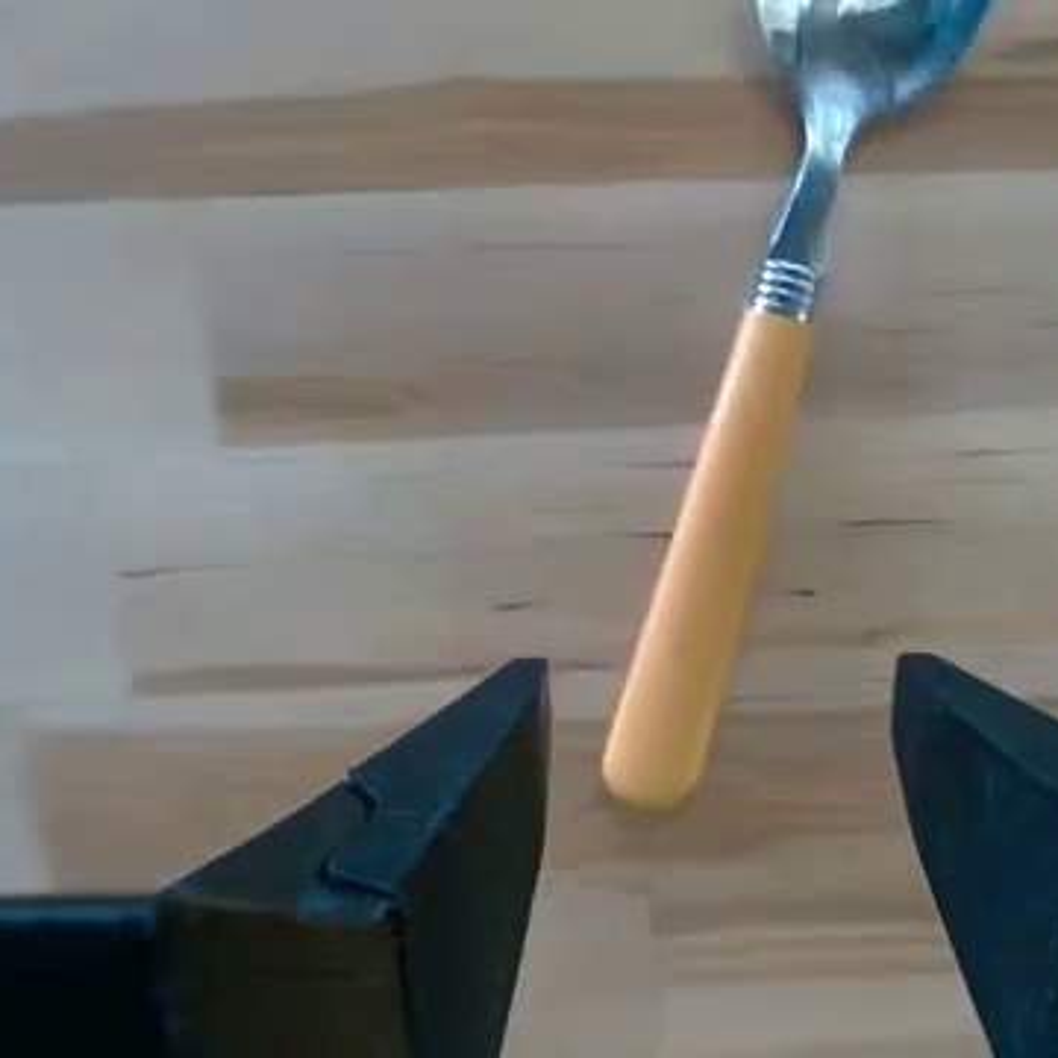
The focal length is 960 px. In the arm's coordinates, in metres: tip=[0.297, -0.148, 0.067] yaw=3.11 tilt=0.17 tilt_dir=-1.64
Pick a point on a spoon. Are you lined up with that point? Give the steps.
Spoon: at (865, 54)
Going straight down, the gripper lands at: (697, 560)
Offset right in the picture ≈ 0.028 m
Offset up in the picture ≈ 0.088 m
Picture right, in the arm's axes = (cos(yaw), sin(yaw)) = (cos(3.11), sin(3.11)) = (-1.000, 0.032)
Picture up, in the arm's axes = (-sin(yaw), cos(yaw)) = (-0.032, -1.000)
Move = offset right · picture right + offset up · picture up = 0.028 · (-1.000, 0.032) + 0.088 · (-0.032, -1.000) = (-0.031, -0.087) m
New position = tip + move = (0.297, -0.148) + (-0.031, -0.087) = (0.266, -0.235) m
Distance to move = √((-0.031)² + (-0.087)²) = 0.092 m
Lined up (within 0.02 m)? 0.092 ≥ 0.02, so no
